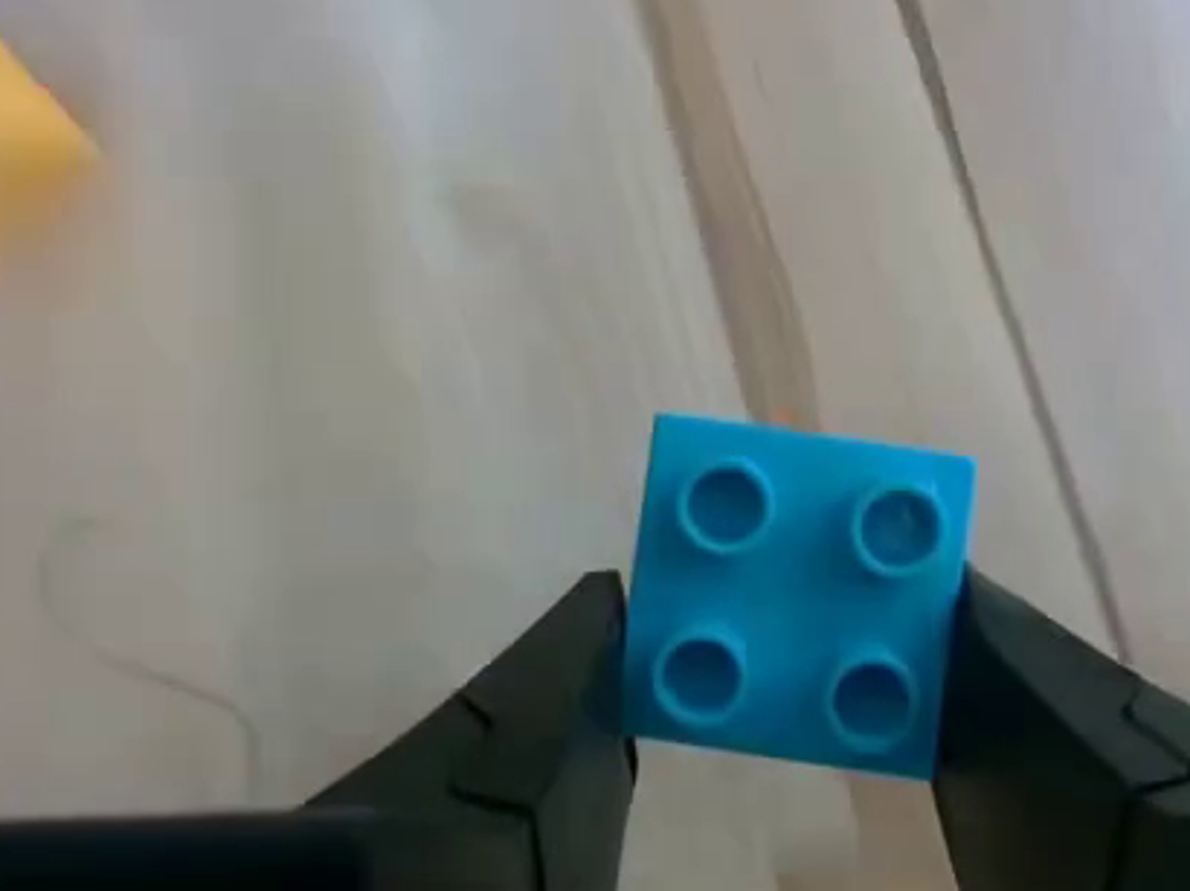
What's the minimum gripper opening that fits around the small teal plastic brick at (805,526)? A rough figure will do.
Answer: about 3 cm
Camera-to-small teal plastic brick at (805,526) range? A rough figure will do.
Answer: about 9 cm
